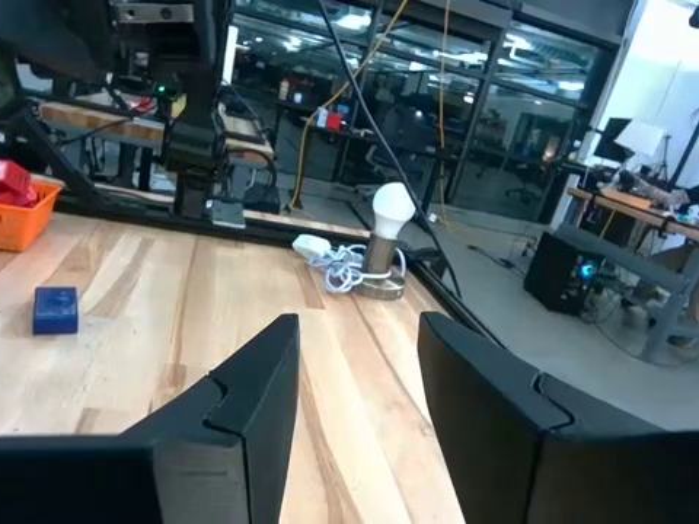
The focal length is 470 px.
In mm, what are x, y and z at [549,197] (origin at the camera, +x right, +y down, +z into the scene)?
(2056, -668, 5010)

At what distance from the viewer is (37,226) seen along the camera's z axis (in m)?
0.550

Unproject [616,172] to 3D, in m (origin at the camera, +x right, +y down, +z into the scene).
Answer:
(1.915, -0.644, 3.504)

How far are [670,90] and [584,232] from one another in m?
2.241

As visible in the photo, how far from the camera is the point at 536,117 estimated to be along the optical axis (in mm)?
4781

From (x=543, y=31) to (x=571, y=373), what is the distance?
3.522m

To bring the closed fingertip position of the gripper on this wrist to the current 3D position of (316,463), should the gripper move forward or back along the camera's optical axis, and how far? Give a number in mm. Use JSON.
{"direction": "forward", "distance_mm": 232}

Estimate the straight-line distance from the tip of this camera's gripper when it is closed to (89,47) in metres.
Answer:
0.238

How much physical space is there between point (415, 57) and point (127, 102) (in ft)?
10.012

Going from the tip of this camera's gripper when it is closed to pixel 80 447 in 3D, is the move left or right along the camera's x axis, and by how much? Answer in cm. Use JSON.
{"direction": "left", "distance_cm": 2.5}

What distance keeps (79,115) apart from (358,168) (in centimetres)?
319.9

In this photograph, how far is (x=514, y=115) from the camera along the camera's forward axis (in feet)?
15.581

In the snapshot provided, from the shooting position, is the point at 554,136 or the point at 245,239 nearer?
the point at 245,239

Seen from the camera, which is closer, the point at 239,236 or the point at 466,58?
the point at 239,236

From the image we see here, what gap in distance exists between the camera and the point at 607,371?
267.6 cm

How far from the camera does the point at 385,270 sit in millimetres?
691

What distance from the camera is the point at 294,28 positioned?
3971 millimetres

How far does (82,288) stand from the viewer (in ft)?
1.600

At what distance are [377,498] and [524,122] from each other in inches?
197.25

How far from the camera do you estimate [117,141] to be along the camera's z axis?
162.7 centimetres

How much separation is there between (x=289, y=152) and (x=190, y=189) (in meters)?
3.683

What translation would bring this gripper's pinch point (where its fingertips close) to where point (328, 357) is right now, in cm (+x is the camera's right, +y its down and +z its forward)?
(-2.7, 7.8, 37.5)

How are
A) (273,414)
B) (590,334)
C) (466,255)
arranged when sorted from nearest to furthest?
(273,414) < (590,334) < (466,255)

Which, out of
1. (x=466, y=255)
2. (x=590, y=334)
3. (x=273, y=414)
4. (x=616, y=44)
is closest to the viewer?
(x=273, y=414)

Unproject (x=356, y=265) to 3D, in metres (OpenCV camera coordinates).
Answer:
(0.008, 0.005, 0.697)

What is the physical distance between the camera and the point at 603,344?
119.86 inches

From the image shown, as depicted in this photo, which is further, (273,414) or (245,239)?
(245,239)
